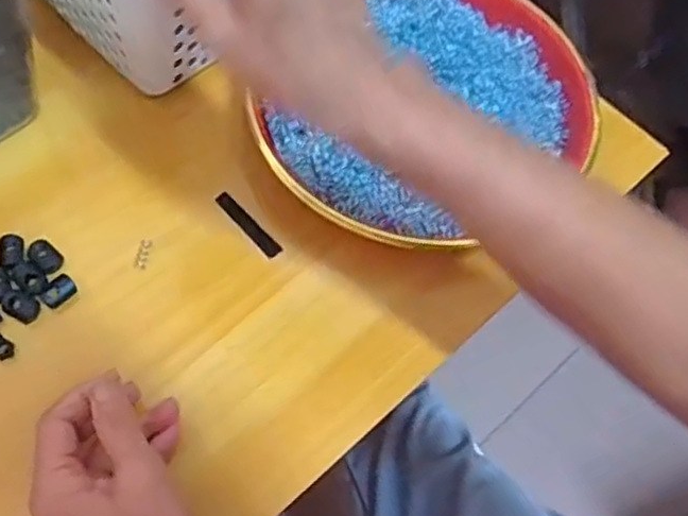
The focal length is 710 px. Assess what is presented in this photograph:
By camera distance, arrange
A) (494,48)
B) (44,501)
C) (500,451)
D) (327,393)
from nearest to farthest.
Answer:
(44,501) → (327,393) → (494,48) → (500,451)

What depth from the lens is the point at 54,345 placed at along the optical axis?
15.18 inches

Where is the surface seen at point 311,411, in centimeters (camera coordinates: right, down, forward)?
(-1.9, 8.5, 39.2)

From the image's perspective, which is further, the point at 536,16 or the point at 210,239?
the point at 536,16

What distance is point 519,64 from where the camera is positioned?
0.499 metres

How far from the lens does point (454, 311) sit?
42.0 cm

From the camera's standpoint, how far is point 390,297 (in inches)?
17.01

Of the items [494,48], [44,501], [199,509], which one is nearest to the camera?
[44,501]

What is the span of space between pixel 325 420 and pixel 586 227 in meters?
0.172

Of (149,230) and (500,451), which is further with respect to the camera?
(500,451)

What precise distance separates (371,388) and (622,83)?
770mm

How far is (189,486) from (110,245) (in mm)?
152

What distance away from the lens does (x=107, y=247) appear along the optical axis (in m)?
0.416

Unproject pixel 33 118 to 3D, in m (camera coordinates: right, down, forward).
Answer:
(-0.201, -0.090, 0.447)

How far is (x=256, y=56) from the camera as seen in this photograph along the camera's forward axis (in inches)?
11.14

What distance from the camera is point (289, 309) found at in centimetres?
42.2

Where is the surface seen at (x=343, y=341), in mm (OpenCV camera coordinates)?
(-2, 49, 416)

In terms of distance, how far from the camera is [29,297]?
1.285 ft

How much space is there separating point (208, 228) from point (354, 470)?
30.9 cm

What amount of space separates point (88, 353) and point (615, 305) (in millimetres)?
267

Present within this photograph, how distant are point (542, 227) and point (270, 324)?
176 mm

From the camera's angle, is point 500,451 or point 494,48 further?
point 500,451

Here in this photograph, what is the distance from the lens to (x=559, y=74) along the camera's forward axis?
0.510m
